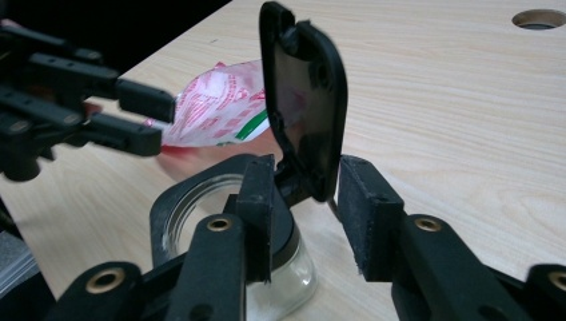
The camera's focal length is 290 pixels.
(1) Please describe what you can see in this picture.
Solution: Black gripper fingers are around the raised black lid of a clear glass jar on a light wooden table, with a pink and white plastic package behind it and another black gripper at the left.
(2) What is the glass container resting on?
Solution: A light wooden table
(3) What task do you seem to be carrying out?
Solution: You seem to be opening or closing the black flip lid of a glass jar.
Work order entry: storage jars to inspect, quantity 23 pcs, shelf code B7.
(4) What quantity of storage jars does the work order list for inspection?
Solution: 23 pcs
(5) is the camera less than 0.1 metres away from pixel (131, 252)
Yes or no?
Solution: No
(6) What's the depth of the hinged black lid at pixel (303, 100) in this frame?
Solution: 0.117 metres
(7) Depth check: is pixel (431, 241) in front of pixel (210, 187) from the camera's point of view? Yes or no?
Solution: Yes
